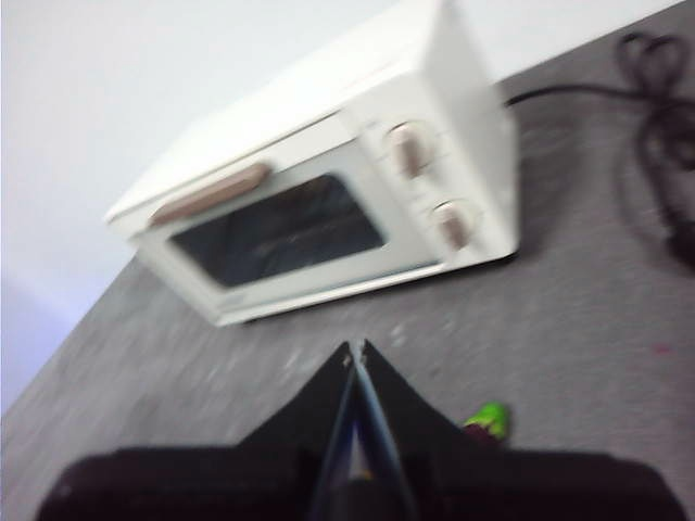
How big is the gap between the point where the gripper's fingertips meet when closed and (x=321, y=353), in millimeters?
359

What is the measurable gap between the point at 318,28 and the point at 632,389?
0.624 metres

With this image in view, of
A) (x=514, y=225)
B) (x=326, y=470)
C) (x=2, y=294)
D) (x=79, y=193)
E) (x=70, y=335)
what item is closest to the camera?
(x=326, y=470)

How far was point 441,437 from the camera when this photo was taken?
0.271 ft

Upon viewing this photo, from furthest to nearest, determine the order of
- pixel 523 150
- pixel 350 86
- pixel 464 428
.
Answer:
pixel 523 150
pixel 350 86
pixel 464 428

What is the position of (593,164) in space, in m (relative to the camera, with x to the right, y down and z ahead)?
(0.230, -0.092, 0.477)

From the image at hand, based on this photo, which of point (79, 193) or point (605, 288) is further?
point (79, 193)

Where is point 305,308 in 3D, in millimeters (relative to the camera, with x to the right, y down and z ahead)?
(-58, 57, 557)

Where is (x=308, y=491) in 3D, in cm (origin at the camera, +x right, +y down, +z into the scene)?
(-0.6, 3.1, 6.5)

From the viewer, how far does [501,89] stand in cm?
70.4

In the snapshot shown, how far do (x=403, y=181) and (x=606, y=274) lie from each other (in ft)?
0.556

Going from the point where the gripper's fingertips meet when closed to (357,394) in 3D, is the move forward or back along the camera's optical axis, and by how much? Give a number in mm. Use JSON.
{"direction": "back", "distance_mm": 24}

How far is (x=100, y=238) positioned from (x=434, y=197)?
934 mm

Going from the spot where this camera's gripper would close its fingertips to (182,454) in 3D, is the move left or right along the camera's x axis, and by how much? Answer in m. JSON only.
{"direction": "left", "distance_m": 0.020}

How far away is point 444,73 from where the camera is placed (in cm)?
35.3

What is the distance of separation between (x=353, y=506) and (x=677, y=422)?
0.253m

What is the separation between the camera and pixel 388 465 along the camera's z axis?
8.3 cm

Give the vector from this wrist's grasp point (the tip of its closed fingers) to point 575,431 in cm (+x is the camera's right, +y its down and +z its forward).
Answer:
(13.4, 8.0, 16.8)

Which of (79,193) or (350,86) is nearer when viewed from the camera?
(350,86)

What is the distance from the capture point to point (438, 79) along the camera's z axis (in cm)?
33.7

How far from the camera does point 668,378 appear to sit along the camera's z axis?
0.969 feet

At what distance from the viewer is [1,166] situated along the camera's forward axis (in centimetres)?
100.2

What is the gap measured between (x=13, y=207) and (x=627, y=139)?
1165 mm

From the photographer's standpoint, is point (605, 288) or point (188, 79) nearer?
point (605, 288)

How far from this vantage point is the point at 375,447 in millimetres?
95

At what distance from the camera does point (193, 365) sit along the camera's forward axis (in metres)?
0.595

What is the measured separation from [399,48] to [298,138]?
0.099 metres
